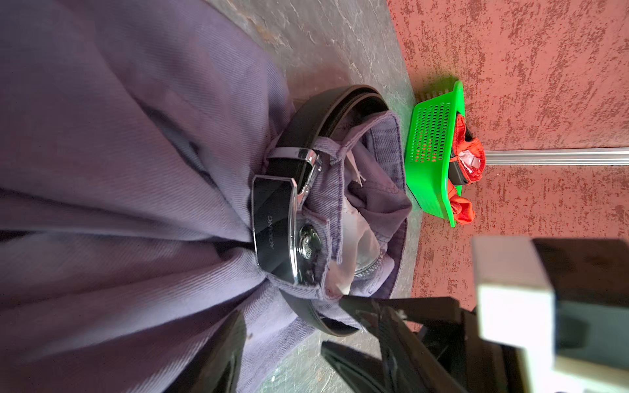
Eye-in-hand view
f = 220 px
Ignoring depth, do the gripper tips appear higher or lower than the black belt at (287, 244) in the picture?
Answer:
lower
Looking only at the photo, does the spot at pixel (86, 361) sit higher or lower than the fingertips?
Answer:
lower
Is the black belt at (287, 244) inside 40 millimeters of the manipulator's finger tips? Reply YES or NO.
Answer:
NO
